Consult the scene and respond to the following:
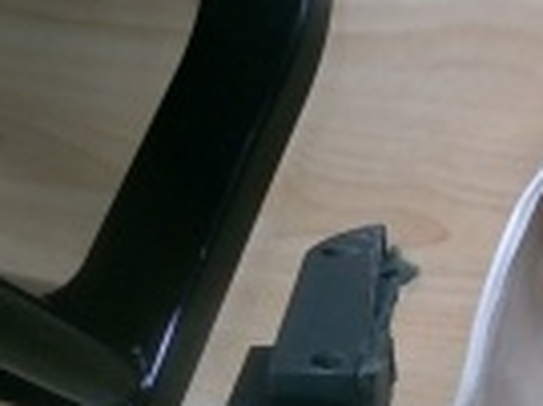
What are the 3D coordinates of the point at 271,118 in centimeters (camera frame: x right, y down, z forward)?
(0.1, -2.3, 24.6)

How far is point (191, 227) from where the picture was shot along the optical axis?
0.235 m

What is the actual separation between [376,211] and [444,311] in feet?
0.118

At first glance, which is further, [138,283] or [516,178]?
[138,283]

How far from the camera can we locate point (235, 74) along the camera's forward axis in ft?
0.842

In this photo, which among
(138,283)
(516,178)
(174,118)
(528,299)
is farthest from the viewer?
(174,118)

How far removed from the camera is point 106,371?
0.209 metres

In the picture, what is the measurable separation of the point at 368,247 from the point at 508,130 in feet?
0.417

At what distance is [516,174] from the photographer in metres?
0.212

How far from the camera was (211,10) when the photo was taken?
27.4 cm

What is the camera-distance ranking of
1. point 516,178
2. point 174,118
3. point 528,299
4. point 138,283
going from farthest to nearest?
point 174,118 → point 138,283 → point 516,178 → point 528,299

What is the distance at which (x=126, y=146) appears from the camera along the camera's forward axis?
0.279 m

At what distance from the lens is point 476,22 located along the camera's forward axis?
0.242 m

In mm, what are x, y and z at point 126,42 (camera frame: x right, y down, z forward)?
(-46, -52, 303)

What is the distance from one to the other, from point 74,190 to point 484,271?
134 millimetres

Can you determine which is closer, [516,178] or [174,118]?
[516,178]

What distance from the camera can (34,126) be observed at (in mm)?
304

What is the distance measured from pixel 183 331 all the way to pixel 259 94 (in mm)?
70

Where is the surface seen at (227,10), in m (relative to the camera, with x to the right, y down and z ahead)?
(-0.012, -0.057, 0.271)

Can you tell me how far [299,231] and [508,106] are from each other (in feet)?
0.210

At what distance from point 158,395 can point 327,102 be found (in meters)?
0.093

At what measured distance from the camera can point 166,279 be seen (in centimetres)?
23.0
